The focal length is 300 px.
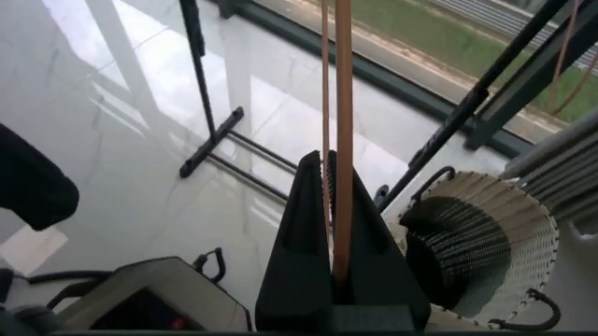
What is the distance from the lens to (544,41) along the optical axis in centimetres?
110.5

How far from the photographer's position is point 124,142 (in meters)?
1.210

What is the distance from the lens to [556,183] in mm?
1154

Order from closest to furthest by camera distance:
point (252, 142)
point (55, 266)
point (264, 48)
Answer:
point (55, 266)
point (252, 142)
point (264, 48)

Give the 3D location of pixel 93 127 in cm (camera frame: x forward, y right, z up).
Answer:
(121.7, -82.5, 17.1)

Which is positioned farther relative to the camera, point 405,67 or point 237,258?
point 405,67

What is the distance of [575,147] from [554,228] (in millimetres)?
462

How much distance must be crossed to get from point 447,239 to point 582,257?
2.083 ft

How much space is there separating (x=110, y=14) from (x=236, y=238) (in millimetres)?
1367

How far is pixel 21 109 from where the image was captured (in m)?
1.206

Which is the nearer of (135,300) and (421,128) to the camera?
(135,300)

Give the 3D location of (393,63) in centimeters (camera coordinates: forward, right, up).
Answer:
(149.1, 47.5, 52.1)

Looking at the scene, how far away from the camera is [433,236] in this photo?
1.095m

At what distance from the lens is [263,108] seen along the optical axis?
1.397 metres

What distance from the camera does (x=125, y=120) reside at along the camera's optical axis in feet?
4.117

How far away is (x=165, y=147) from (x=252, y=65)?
23.55 inches

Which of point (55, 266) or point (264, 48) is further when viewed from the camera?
point (264, 48)

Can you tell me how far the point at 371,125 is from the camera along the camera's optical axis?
1.421 metres

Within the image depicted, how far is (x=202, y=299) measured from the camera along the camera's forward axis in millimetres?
750

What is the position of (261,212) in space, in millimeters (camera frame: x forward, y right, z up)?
(1161, -139, -164)

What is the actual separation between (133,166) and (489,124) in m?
1.481

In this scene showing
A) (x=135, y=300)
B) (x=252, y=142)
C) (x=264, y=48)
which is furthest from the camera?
(x=264, y=48)

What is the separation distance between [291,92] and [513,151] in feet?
3.511
